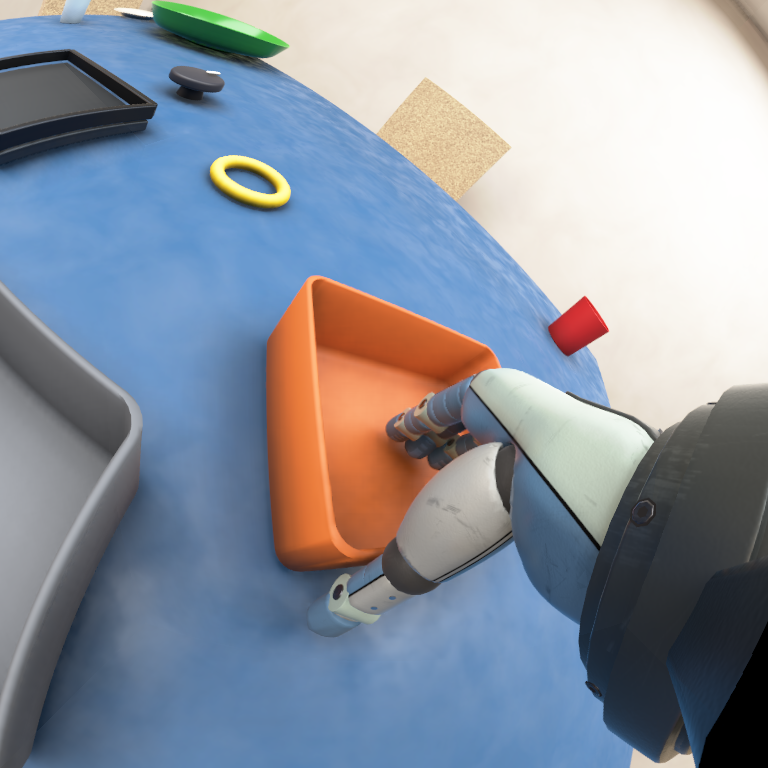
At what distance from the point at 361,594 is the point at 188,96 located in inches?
19.00

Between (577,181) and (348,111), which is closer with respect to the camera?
(577,181)

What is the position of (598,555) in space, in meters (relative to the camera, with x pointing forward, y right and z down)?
(0.041, 0.031, 0.025)

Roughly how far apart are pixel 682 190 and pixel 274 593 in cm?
203.0

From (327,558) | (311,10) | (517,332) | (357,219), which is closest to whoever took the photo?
(327,558)

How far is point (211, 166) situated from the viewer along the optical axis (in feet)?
0.72

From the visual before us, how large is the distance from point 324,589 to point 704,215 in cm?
208.4

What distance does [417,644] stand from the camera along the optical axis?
5.38 inches

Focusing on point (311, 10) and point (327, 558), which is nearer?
point (327, 558)

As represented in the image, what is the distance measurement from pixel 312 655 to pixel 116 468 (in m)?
0.10

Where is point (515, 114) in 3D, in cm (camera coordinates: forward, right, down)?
(120.8, 60.2, -123.3)

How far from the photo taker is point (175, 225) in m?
0.18

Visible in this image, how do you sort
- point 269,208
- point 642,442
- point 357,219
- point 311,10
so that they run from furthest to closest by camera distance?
1. point 311,10
2. point 357,219
3. point 269,208
4. point 642,442

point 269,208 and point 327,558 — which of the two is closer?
point 327,558

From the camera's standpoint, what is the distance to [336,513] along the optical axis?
0.492ft

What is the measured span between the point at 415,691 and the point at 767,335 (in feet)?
8.35

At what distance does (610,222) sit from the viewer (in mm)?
1335

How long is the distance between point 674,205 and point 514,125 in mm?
873

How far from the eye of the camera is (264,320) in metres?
0.19

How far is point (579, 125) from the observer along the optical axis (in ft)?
3.70

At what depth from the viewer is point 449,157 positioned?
46.11 inches

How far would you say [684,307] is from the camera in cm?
138.3

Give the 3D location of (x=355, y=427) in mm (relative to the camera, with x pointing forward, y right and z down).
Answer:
(184, -15, 23)
